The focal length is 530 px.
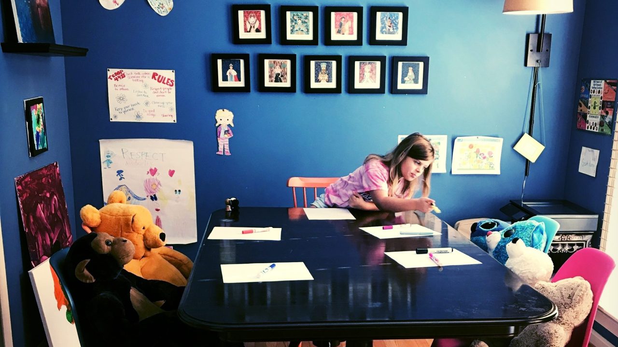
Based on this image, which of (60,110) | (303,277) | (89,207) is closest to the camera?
(303,277)

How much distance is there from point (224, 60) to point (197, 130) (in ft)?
1.53

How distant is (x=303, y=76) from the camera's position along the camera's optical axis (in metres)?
3.26

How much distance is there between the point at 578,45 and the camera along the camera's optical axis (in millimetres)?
3250

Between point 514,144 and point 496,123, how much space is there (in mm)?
182

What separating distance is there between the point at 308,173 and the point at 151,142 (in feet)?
3.28

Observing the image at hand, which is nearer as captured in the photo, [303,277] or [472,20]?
[303,277]

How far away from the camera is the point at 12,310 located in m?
2.39

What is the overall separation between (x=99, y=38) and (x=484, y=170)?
2.53 metres

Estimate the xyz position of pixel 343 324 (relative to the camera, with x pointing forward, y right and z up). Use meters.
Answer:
(1.37, 0.09, -0.39)

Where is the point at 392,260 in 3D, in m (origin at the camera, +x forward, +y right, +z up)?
(1.86, 0.30, -0.31)

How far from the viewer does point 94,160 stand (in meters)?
3.31

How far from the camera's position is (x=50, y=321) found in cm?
239

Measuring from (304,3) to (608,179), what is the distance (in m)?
1.99

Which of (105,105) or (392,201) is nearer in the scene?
(392,201)

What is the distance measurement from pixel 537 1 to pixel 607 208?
119cm

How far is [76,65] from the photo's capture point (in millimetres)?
3203

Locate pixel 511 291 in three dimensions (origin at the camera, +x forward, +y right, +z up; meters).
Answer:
(1.59, 0.61, -0.36)

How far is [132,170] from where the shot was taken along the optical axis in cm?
331

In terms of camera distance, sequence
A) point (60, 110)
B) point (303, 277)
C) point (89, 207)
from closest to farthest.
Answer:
point (303, 277), point (89, 207), point (60, 110)

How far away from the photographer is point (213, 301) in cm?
149

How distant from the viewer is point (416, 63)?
3260mm
